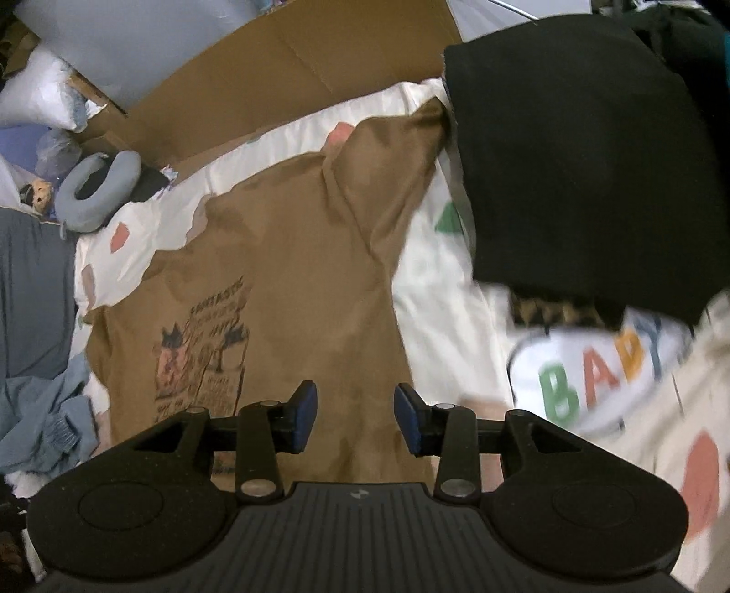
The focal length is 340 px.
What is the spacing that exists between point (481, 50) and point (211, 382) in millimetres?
459

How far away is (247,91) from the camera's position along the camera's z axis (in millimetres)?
502

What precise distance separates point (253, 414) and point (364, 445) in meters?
0.204

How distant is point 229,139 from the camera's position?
649 millimetres

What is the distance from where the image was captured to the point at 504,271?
0.241 meters

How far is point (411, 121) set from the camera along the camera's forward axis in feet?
1.145

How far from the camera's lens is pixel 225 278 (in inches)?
16.62

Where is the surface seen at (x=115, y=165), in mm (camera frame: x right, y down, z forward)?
(-632, -367, 637)

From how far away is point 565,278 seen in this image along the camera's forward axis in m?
0.213

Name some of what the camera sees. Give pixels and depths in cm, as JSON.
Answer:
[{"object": "grey neck pillow", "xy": [98, 189], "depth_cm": 61.2}, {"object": "folded black garment", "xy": [580, 174], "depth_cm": 19.4}]

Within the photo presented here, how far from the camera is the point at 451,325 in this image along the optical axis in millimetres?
278

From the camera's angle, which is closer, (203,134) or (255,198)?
(255,198)

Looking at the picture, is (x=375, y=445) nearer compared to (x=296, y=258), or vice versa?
(x=375, y=445)

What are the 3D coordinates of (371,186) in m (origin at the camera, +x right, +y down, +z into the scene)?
(0.009, -0.131, 0.349)

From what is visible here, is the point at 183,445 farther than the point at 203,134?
No

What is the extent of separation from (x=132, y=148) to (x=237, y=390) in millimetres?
779

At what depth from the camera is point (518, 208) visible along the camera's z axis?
22.0 centimetres

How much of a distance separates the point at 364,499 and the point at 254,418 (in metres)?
0.044
